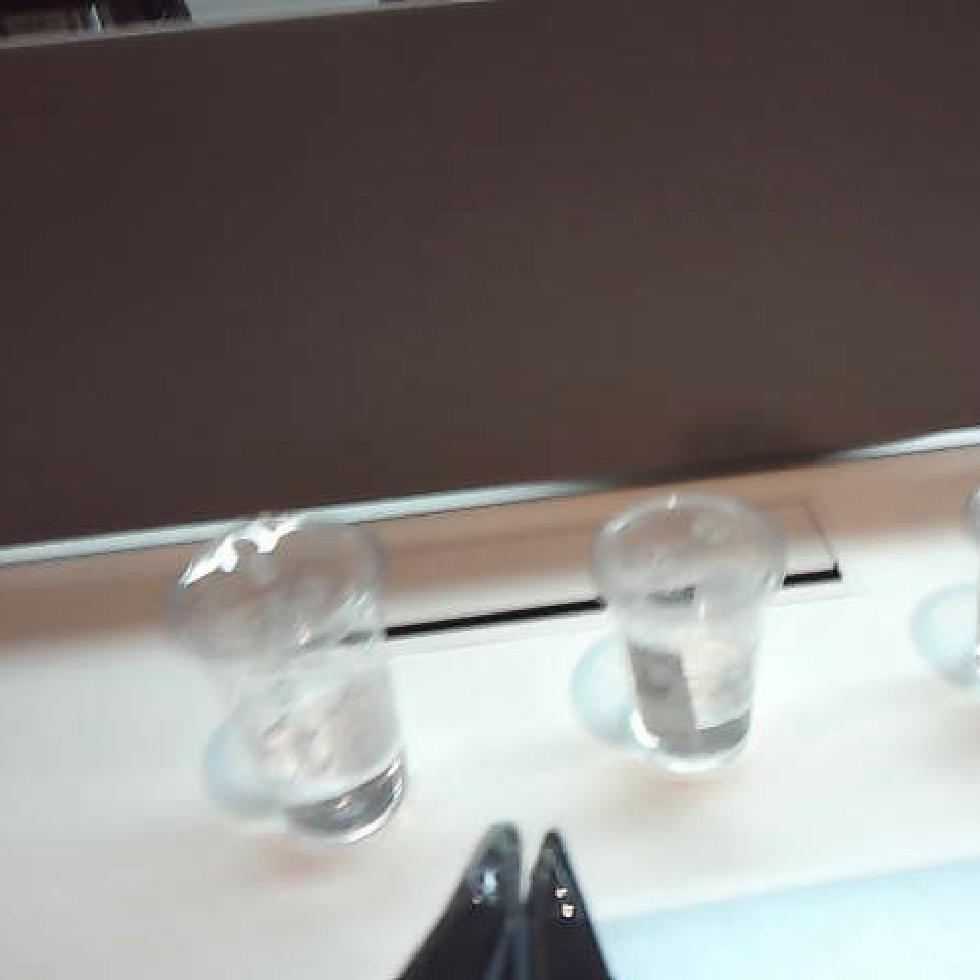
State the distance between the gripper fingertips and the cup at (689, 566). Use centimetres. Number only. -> 37.1
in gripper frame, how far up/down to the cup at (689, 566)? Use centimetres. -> down: 17.8
